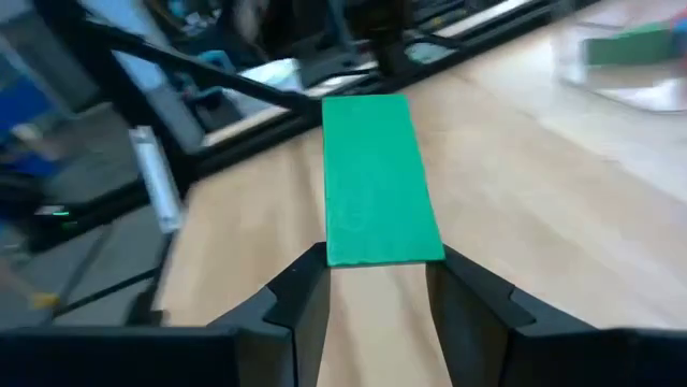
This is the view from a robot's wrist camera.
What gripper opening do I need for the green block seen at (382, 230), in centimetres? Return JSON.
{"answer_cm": 2.9}
